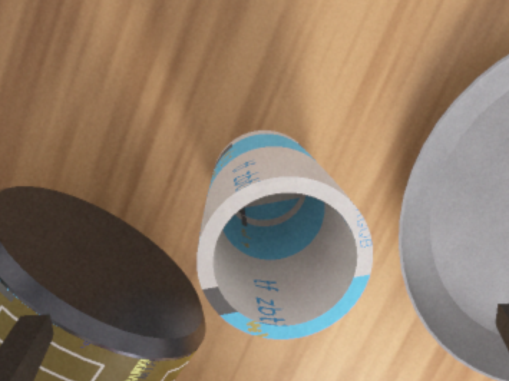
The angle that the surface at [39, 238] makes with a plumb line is 0°.
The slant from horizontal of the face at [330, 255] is 87°.
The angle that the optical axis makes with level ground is 72°.
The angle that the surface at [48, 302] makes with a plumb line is 42°.
